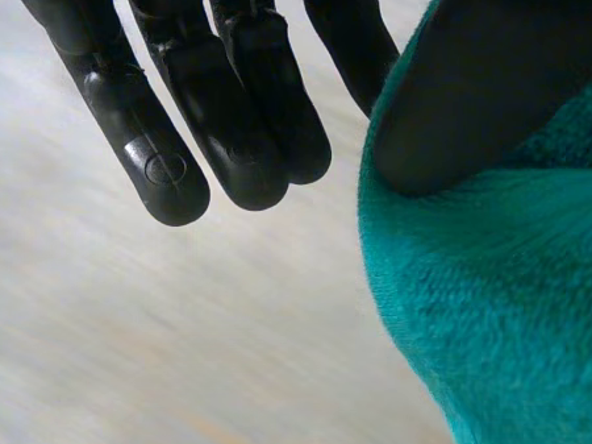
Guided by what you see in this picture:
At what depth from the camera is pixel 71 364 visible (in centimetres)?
63.6

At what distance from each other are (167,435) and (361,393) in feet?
0.735

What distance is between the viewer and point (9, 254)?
27.76 inches

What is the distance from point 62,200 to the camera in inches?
27.49

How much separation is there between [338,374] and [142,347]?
237 mm

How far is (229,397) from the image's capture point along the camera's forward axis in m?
0.560

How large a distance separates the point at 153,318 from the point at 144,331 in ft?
0.062

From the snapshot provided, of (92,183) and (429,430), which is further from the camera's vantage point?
(92,183)

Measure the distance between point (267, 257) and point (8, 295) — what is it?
367 mm

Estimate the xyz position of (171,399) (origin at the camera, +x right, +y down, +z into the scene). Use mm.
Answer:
(-138, 198, 583)

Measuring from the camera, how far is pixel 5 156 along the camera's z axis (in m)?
0.750

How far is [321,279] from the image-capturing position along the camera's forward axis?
1.826 feet

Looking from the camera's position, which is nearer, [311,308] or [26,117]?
[311,308]

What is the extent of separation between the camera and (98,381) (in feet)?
2.031

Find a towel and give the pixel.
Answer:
(576, 330)

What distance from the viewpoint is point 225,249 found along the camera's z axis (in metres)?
0.604

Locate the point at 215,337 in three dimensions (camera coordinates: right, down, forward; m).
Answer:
(-0.090, 0.129, 0.582)
